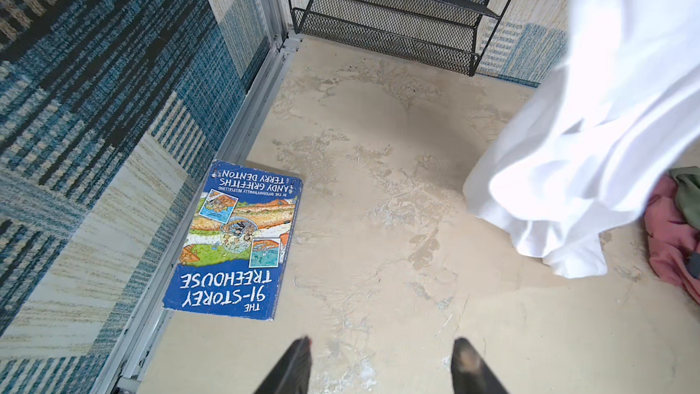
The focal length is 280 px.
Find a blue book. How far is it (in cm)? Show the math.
Location: (226, 278)
Edge pixels: (188, 233), (287, 255)
Apparent size = sqrt((287 - 188)^2 + (255 - 233)^2) = 101 px
Real size: about 13.3 cm
Depth = focal length * real size / apparent size = 280 * 13.3 / 101 = 36.9 cm
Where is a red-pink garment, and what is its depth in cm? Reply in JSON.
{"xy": [675, 239], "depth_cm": 44.6}
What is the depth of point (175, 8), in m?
0.374
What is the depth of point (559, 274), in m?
0.433
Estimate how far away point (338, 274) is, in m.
0.412
